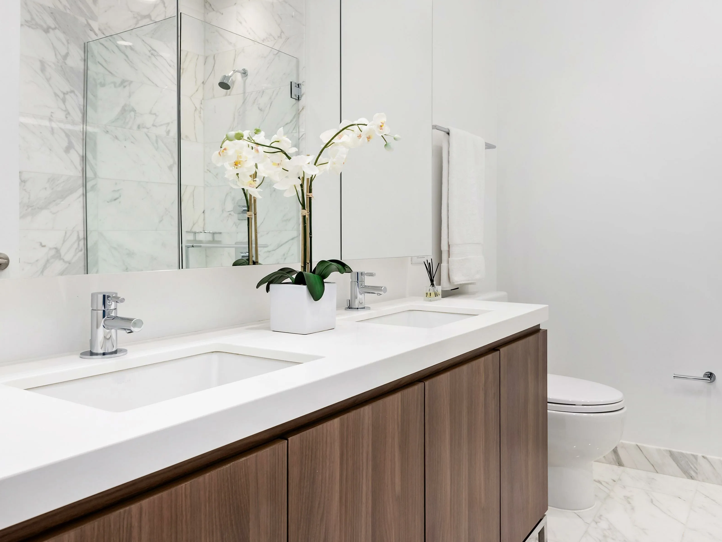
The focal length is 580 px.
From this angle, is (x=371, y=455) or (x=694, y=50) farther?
(x=694, y=50)

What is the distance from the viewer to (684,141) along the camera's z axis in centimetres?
228

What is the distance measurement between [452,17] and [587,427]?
1735mm

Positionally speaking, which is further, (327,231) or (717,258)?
(717,258)

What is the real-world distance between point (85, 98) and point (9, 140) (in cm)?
16

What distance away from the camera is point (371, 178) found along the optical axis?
6.31ft

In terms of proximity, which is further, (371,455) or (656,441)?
(656,441)

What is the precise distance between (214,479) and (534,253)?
2.23m

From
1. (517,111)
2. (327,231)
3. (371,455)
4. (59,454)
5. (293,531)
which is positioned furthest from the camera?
(517,111)

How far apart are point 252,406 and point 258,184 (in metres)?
0.70

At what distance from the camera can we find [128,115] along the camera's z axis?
3.89 ft

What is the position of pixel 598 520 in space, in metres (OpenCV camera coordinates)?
(0.85, 0.89, 2.04)

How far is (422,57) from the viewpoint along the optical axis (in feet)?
7.13

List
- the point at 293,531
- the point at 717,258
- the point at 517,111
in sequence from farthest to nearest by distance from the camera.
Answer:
the point at 517,111, the point at 717,258, the point at 293,531

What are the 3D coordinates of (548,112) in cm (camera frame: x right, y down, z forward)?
(88, -75, 263)

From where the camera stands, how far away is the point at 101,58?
1116 millimetres

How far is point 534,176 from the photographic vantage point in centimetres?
268

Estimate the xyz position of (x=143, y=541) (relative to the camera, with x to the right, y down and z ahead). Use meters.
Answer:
(-0.23, 0.29, 0.66)

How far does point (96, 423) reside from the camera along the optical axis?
683mm

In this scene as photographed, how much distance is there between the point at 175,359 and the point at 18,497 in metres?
0.57

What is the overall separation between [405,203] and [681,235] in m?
1.20

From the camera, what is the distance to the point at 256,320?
4.89ft

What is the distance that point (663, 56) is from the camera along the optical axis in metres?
2.32
